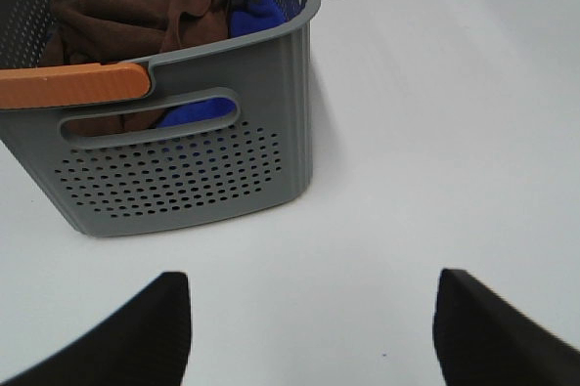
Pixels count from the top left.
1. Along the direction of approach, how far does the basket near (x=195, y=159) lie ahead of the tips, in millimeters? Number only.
254
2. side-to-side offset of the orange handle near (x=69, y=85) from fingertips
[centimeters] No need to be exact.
14 left
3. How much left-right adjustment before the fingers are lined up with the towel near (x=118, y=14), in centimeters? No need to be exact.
17 left
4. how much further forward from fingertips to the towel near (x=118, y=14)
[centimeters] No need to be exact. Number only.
38
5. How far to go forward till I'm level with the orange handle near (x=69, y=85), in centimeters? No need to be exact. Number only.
19
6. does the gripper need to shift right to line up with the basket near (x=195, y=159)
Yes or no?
no
